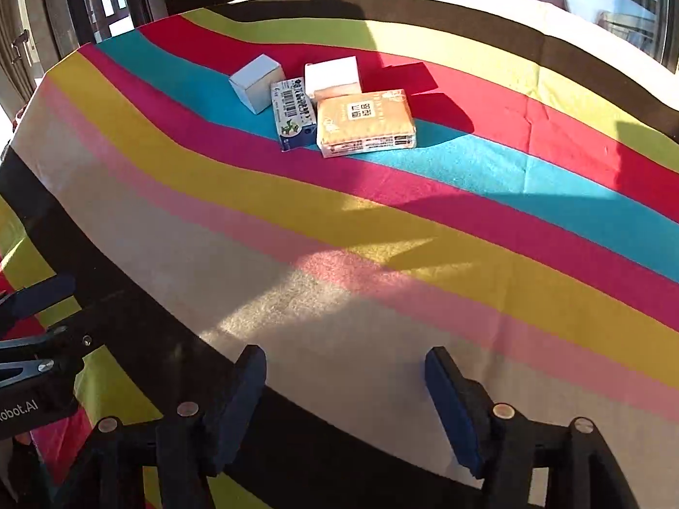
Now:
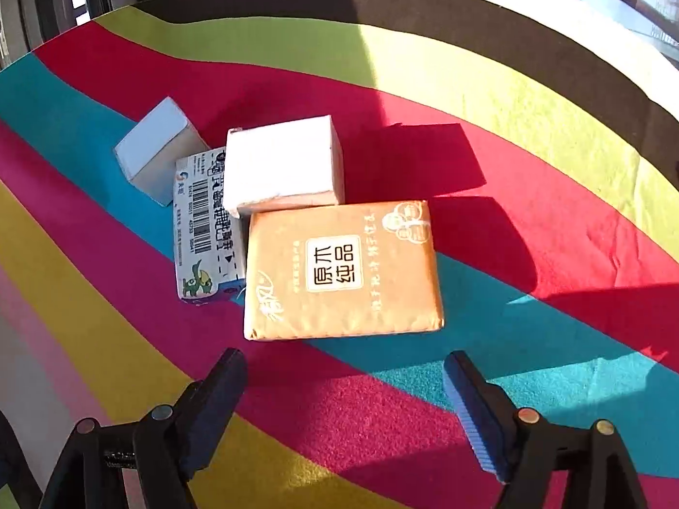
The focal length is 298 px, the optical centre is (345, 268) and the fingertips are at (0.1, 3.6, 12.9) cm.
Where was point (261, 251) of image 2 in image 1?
[325, 110]
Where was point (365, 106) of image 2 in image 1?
[370, 59]
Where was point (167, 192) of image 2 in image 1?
[263, 102]
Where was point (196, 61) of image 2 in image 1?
[261, 43]
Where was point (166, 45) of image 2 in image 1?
[239, 34]
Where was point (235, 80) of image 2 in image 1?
[291, 53]
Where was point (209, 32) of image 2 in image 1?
[268, 26]
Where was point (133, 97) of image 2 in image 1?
[222, 63]
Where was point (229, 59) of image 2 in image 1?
[284, 42]
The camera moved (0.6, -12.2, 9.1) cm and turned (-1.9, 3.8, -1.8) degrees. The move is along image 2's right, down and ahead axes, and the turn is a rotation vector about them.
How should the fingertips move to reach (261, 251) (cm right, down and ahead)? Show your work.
Match in image 1: (325, 110)
Lens distortion: too large to triangulate
Estimated depth ≈ 10.8 cm
Right of the camera = (x − centre x) × depth ÷ focal length = (261 − 345) × 10.8 ÷ 298 = -3.0 cm
Down from the camera = (y − centre y) × depth ÷ focal length = (251 − 268) × 10.8 ÷ 298 = -0.6 cm
Offset = (right, down, depth) − fingertips = (-3.0, -0.6, 10.8) − (0.1, 3.6, 12.9) = (-3.1, -4.2, -2.1) cm
Between the fingers? no
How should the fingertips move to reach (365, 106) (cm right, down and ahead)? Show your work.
Match in image 1: (370, 59)
Lens distortion: too large to triangulate
Estimated depth ≈ 13.5 cm
Right of the camera ≈ 1.0 cm
Down from the camera ≈ -8.2 cm
Offset = (right, down, depth) − fingertips = (1.0, -8.2, 13.5) − (0.1, 3.6, 12.9) = (0.9, -11.8, 0.6) cm
Between the fingers? no
